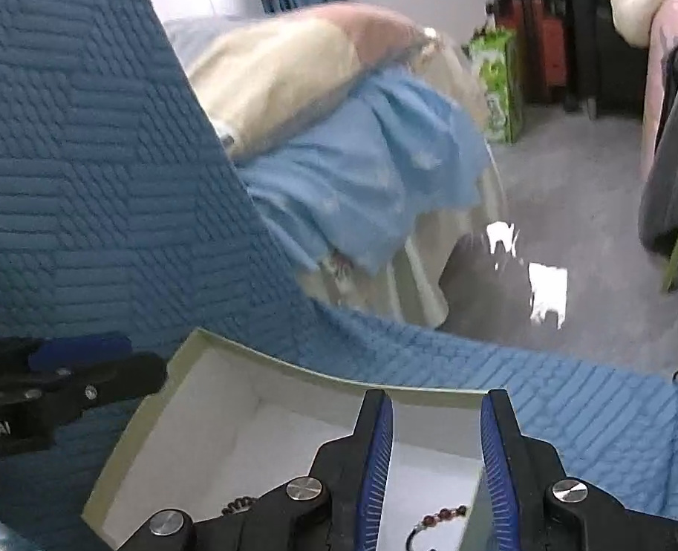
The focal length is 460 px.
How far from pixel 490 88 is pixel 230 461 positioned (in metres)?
1.261

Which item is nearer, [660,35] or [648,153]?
[660,35]

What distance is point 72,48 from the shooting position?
0.253 metres

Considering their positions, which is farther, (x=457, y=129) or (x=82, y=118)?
(x=457, y=129)

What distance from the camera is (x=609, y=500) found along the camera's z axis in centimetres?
6.4

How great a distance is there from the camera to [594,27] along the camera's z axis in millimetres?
1078

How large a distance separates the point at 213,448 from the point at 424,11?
2258mm

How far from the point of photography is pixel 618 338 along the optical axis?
758mm

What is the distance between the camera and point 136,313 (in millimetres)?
322

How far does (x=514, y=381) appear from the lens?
341 mm

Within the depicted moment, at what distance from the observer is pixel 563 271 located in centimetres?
93.1

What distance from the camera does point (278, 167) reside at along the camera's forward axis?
459 mm

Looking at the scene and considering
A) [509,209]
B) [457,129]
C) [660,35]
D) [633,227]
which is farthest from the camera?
[509,209]

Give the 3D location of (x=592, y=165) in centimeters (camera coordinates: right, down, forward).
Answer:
(73.2, -33.4, 116.0)

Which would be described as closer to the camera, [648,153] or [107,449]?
[107,449]

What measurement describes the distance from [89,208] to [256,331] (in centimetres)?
18.9

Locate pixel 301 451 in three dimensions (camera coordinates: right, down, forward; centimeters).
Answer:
(-3.6, 14.6, 36.3)

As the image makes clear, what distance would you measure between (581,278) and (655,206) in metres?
0.245

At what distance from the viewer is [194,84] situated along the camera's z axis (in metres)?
0.445

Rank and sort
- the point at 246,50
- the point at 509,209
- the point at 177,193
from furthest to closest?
1. the point at 509,209
2. the point at 246,50
3. the point at 177,193

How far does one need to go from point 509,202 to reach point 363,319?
2.848 ft

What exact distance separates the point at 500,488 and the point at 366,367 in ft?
1.075

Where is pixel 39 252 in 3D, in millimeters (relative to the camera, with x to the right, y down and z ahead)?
(-205, -16, 260)
